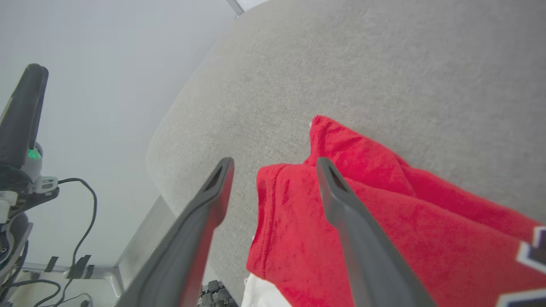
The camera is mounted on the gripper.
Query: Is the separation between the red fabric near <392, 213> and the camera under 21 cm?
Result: Yes
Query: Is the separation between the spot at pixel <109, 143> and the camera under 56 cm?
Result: No
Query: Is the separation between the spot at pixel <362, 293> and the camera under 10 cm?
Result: Yes
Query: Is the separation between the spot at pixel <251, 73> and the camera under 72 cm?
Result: Yes
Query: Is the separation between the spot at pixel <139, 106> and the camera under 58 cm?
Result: No
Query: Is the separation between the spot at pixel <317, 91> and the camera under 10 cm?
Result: No
